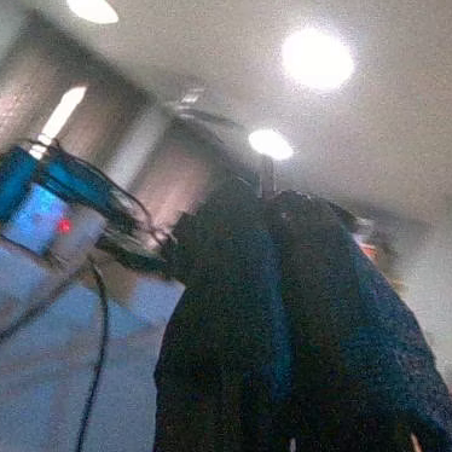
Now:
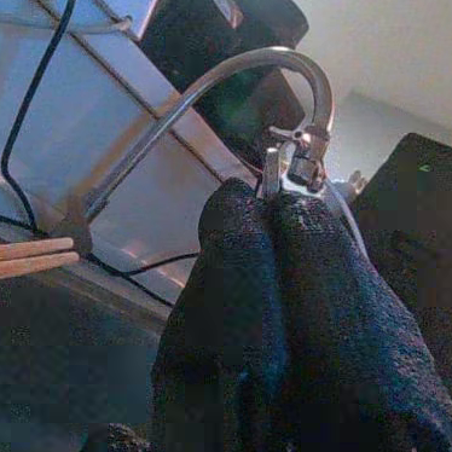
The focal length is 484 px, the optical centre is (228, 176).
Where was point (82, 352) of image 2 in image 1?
out of view
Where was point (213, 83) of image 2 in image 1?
hidden
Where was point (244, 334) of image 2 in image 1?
on the gripper
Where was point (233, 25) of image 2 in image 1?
hidden
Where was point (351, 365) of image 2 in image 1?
on the gripper
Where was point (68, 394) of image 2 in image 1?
out of view
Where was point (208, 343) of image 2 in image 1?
on the gripper
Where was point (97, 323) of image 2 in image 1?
out of view
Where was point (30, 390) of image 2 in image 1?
out of view
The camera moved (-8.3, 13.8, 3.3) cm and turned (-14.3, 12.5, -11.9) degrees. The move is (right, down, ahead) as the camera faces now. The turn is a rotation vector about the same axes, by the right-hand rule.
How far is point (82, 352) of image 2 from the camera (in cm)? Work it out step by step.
Match in image 1: out of view, so can't triangulate
Depth ~ 52.7 cm
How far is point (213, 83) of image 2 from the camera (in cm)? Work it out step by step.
Match in image 1: hidden, so can't triangulate
Depth ~ 53.2 cm
